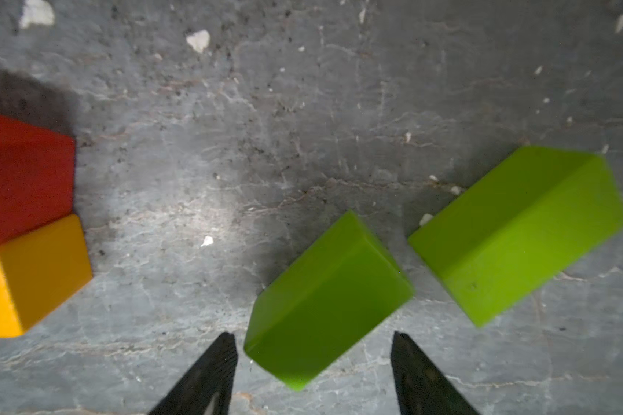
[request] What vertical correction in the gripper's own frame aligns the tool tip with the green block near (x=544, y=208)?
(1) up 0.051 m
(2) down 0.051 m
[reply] 1
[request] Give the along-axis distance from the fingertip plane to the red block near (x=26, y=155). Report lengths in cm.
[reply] 1.2 cm
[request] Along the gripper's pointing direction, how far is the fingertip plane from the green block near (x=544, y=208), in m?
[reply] 0.009 m
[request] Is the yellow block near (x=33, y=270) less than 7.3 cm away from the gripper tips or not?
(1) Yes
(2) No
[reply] 2
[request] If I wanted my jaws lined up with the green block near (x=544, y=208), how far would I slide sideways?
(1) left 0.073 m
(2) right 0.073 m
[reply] 2
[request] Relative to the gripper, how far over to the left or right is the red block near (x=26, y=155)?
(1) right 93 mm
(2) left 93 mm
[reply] 2
